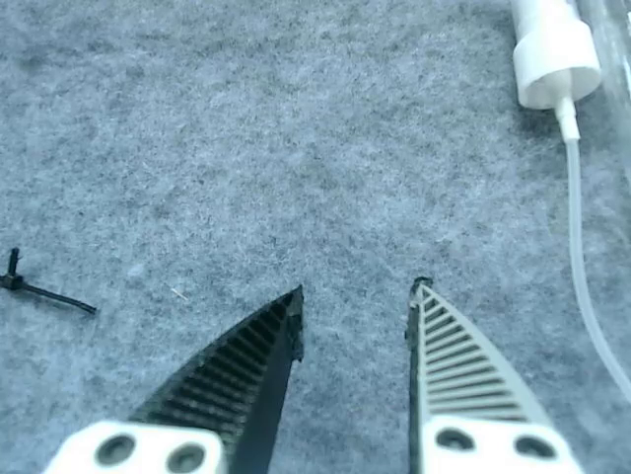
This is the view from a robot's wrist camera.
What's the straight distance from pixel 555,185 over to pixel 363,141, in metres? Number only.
0.060

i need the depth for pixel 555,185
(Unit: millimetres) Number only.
136

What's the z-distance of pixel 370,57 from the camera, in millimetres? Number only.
153

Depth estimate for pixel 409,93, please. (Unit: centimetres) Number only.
14.8

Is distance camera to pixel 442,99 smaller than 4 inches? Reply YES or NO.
NO

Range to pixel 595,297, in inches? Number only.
5.0

